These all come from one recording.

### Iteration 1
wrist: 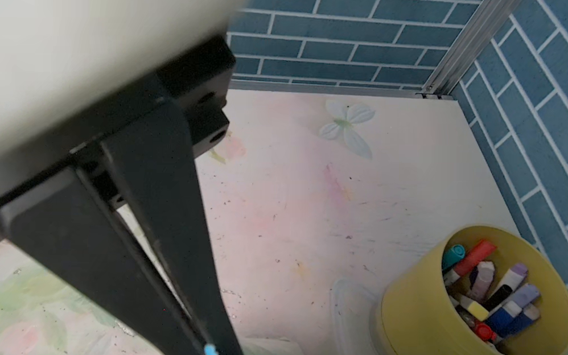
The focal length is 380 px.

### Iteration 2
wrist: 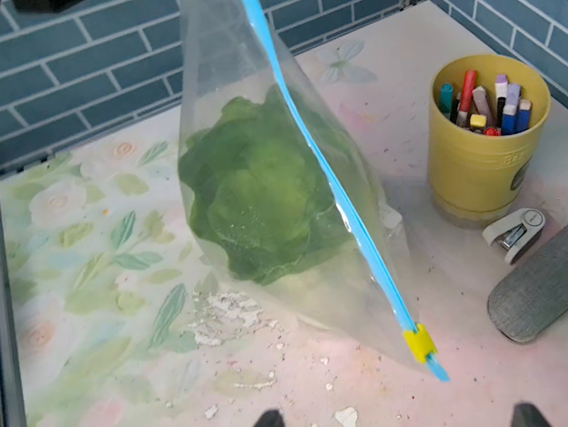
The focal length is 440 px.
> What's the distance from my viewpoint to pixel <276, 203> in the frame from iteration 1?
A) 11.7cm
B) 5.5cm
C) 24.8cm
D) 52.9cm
D) 52.9cm
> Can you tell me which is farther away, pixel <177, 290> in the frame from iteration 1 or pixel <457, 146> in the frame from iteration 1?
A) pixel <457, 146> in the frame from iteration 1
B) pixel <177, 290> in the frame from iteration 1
A) pixel <457, 146> in the frame from iteration 1
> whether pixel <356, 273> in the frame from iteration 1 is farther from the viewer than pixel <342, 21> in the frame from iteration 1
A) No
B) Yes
A) No
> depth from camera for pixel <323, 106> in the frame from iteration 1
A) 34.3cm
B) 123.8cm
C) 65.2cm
C) 65.2cm
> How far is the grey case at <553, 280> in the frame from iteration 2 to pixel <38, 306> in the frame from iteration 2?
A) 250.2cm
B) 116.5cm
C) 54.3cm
C) 54.3cm
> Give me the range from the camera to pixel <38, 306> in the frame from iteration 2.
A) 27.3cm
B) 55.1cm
B) 55.1cm
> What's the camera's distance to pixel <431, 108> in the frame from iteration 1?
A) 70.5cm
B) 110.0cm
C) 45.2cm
A) 70.5cm
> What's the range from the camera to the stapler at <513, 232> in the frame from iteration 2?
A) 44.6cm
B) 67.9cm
A) 44.6cm
